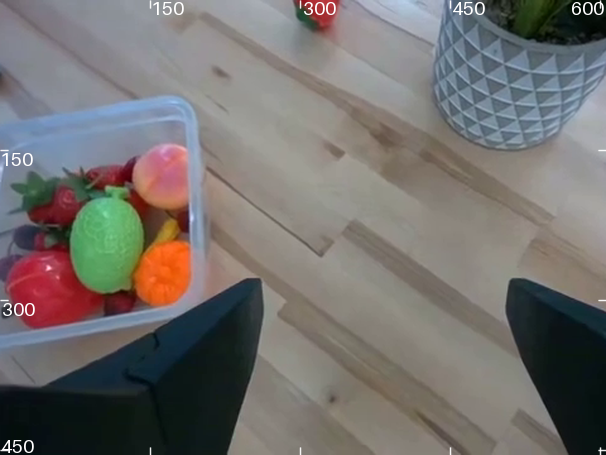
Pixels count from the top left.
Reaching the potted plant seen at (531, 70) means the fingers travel 103mm to the right, 58mm up and 191mm forward.
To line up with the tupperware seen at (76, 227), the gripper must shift left.
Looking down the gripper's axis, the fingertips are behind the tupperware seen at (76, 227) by 175mm.
